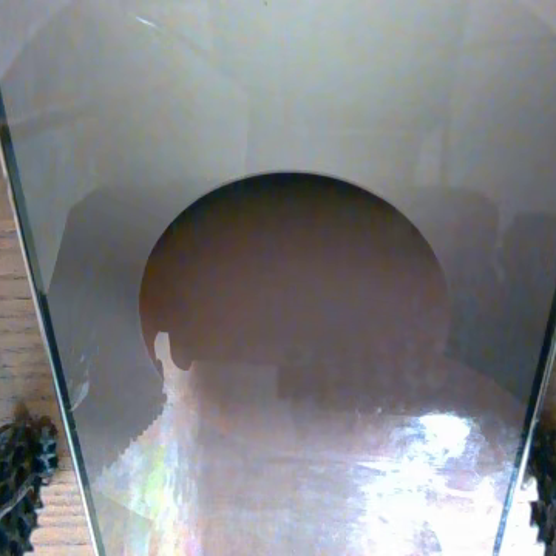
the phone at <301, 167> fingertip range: 0.056 meters
